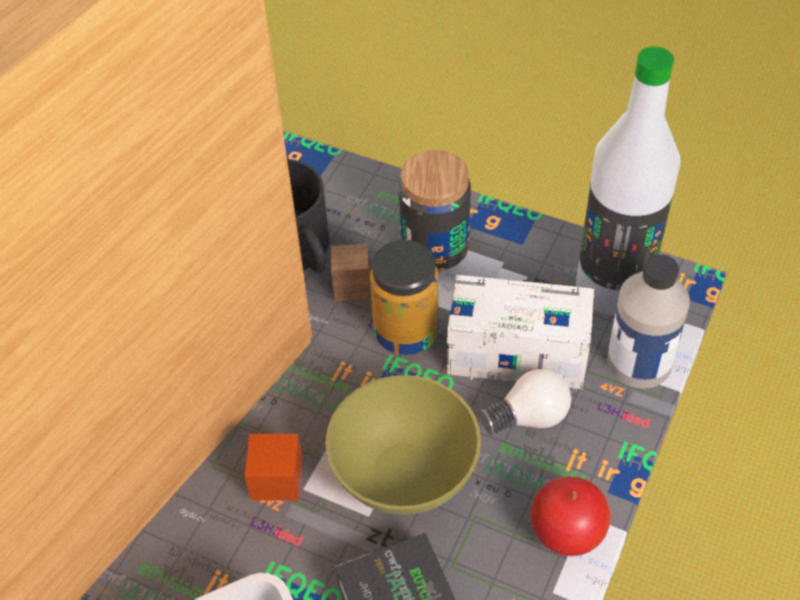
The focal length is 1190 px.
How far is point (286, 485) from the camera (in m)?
1.053
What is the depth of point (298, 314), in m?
1.131
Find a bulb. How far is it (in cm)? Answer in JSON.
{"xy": [530, 403], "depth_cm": 107.8}
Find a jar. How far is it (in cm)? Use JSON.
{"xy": [436, 205], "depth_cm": 115.1}
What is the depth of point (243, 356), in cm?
107.5
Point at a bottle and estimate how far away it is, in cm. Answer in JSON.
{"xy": [630, 186], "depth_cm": 104.6}
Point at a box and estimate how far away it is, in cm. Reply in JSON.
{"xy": [518, 329], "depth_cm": 109.0}
